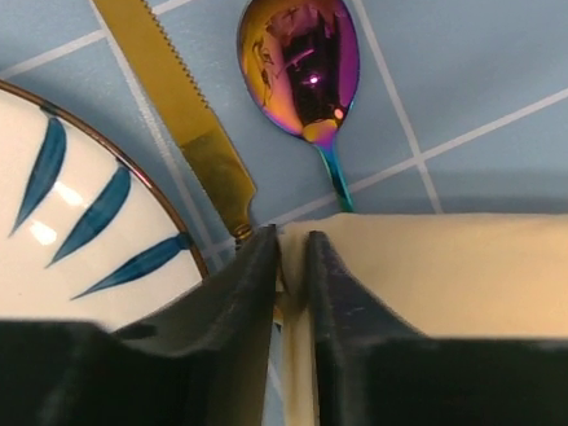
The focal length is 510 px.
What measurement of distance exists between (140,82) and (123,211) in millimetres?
44

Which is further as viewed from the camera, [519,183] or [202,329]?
[519,183]

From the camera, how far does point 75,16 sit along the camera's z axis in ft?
0.54

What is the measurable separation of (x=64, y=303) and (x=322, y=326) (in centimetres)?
12.8

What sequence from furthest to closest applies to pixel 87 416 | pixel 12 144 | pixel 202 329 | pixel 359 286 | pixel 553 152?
1. pixel 553 152
2. pixel 12 144
3. pixel 359 286
4. pixel 202 329
5. pixel 87 416

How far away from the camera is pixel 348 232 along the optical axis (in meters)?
0.17

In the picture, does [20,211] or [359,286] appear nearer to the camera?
[359,286]

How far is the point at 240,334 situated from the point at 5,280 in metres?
0.12

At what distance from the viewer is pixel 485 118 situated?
18.1cm

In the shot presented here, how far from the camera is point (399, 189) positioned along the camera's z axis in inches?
7.25

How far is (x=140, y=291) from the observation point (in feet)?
0.59

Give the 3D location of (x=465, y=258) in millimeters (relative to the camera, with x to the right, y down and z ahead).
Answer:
(63, 16, 174)

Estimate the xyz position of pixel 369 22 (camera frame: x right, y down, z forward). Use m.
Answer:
(0.030, -0.066, 0.172)

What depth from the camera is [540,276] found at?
17.7 cm

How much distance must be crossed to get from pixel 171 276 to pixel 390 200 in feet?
0.27

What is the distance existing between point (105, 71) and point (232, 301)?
111 mm

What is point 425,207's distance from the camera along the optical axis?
186mm

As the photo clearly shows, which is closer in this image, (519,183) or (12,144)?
(12,144)

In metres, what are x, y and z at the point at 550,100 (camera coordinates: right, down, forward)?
(0.100, -0.042, 0.181)

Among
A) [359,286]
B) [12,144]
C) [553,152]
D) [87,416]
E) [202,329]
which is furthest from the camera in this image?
[553,152]

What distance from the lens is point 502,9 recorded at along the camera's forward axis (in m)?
0.17

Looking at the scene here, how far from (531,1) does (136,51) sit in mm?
141

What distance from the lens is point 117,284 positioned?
17.8cm
